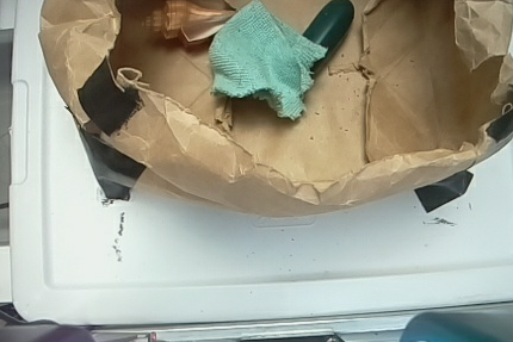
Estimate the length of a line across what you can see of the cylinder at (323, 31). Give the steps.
Actual size: about 2.6 cm
Edges: (311, 22), (340, 44)
Apparent size = sqrt((340 - 311)^2 + (44 - 22)^2) = 36 px
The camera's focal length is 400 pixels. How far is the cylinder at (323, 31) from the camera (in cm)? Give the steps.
Depth = focal length * actual size / apparent size = 400 * 2.6 / 36 = 28.9 cm
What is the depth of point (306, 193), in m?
0.161
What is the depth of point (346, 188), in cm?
16.4
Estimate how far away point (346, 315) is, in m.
0.284
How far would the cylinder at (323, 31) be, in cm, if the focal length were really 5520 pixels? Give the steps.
Depth = focal length * actual size / apparent size = 5520 * 2.6 / 36 = 398.7 cm
